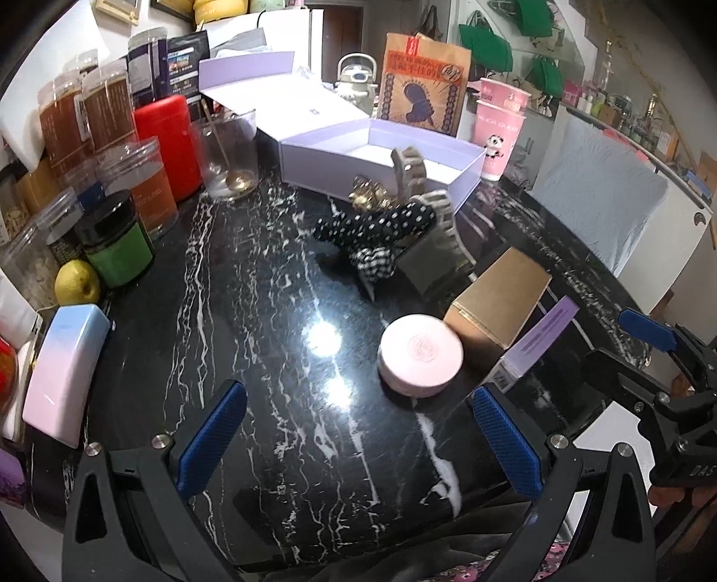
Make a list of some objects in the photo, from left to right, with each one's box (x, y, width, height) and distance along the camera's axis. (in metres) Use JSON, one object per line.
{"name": "red plastic container", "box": [134, 96, 68, 106], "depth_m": 0.224}
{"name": "clear plastic cup", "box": [191, 110, 68, 91], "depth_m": 0.251}
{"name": "lavender open box", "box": [199, 52, 286, 160], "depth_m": 0.362}
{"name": "black polka dot scrunchie", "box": [312, 202, 124, 49], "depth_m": 0.197}
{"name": "pink round container", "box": [378, 314, 85, 84], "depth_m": 0.152}
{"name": "brown cardboard box", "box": [444, 248, 108, 123], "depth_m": 0.152}
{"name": "pink round container", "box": [472, 100, 53, 81], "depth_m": 0.330}
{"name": "pink round container", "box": [479, 78, 52, 34], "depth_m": 0.286}
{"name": "purple thin box", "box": [483, 296, 96, 97], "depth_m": 0.123}

